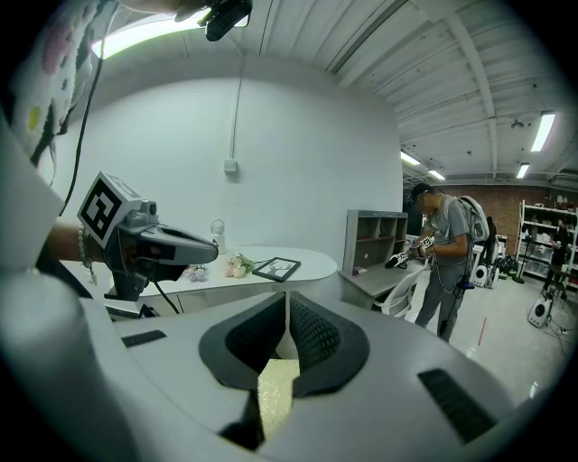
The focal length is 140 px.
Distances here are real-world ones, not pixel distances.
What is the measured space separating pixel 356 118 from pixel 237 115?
1.146 metres

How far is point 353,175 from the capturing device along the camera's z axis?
1157mm

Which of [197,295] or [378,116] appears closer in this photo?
[197,295]

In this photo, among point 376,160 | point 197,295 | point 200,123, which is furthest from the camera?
point 376,160

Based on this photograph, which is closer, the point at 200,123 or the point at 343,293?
the point at 200,123

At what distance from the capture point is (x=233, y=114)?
80.1 centimetres

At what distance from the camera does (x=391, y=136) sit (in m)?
1.274

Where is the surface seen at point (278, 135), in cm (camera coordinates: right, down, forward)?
(-8.7, -69.9, 92.1)

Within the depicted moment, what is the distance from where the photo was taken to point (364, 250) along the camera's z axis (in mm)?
1327

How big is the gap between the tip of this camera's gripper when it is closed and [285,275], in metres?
0.456

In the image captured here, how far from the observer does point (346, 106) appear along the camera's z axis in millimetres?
1048

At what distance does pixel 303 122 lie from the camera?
3.147 ft

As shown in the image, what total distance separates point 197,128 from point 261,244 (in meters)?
1.002

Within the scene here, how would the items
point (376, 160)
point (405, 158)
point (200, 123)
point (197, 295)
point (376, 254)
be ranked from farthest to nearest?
point (405, 158) → point (376, 254) → point (376, 160) → point (200, 123) → point (197, 295)

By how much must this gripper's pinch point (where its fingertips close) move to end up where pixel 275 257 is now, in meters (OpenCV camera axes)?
(-0.071, 0.114, 0.633)

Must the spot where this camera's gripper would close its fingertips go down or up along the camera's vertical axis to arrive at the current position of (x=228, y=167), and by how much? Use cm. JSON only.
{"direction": "up", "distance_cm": 45.7}

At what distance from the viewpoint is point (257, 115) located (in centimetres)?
85.3

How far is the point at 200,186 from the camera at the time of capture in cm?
82.2

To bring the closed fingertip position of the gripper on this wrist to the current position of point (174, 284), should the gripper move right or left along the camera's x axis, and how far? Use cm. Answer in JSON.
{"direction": "left", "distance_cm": 44.5}

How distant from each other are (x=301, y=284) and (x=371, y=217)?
970mm

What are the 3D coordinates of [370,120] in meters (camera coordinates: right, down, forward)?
(0.899, -1.195, 1.152)

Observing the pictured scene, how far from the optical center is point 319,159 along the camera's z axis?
1.038 meters

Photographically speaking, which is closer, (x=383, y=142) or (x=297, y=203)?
(x=297, y=203)

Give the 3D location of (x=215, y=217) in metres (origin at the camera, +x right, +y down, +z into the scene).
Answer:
(-0.521, -0.074, 0.880)

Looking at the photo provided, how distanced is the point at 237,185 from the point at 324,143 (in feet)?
2.632

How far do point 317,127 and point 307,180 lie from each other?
496 mm

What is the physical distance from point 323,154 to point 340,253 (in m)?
0.892
